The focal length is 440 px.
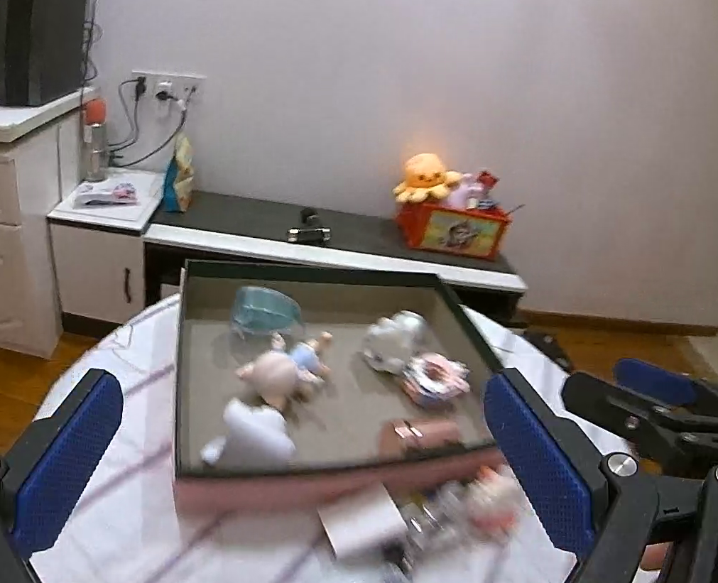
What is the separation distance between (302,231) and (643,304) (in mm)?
1972

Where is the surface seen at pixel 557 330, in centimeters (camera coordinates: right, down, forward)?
(97.3, 20.7, 197.8)

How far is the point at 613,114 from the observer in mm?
1449

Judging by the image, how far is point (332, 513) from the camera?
267 millimetres

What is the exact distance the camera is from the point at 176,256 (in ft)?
3.682

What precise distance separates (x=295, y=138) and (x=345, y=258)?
0.448 metres

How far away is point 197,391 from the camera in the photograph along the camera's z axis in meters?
0.339

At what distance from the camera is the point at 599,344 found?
6.448 feet

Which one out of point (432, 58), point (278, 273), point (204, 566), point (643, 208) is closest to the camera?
point (204, 566)

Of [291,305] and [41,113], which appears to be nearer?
[291,305]

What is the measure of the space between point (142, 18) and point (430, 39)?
3.036 feet

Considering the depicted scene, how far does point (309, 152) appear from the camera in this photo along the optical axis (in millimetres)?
1380

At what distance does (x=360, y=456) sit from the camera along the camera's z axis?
1.086 ft

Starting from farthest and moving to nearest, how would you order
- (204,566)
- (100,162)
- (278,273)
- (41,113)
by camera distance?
(100,162), (41,113), (278,273), (204,566)

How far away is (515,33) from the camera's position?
123.9 centimetres

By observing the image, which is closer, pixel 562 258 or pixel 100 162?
pixel 100 162

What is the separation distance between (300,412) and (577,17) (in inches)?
64.02

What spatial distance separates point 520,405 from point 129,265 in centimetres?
121.2

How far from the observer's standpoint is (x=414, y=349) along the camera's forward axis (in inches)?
16.33

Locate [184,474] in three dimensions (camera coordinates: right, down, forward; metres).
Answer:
(-0.099, 0.111, 0.228)

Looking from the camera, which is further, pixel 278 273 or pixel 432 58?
pixel 432 58

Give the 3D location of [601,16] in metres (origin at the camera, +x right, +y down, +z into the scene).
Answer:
(0.962, -0.978, 1.220)

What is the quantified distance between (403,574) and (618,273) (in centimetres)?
209.6
